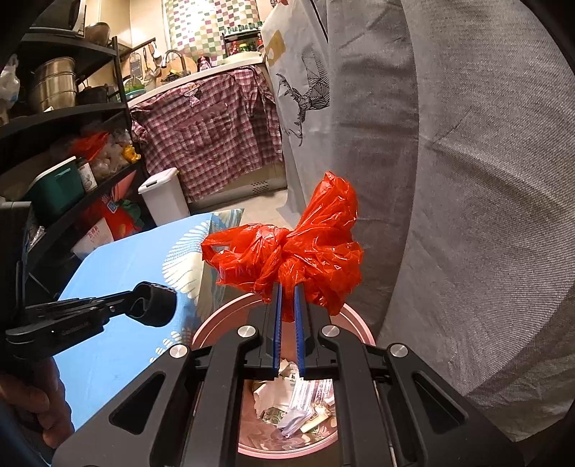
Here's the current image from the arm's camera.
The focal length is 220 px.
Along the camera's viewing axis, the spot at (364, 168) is 234 millimetres out.
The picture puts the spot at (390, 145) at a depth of 199 millimetres.
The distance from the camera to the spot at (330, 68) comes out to 204 millimetres.
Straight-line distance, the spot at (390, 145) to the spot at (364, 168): 44 millimetres.
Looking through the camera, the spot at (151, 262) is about 396 millimetres away.
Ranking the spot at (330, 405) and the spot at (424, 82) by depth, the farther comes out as the spot at (330, 405).
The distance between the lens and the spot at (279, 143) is 1106 millimetres.
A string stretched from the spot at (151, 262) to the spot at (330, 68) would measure 463 millimetres.
